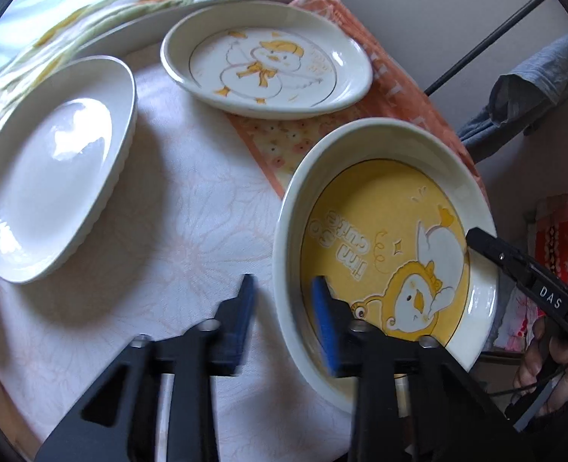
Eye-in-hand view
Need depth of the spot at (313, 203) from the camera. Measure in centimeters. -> 12.9 centimeters
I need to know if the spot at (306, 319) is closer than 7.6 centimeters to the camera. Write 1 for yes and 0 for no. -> 0
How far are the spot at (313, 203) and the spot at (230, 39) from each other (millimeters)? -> 164 millimeters
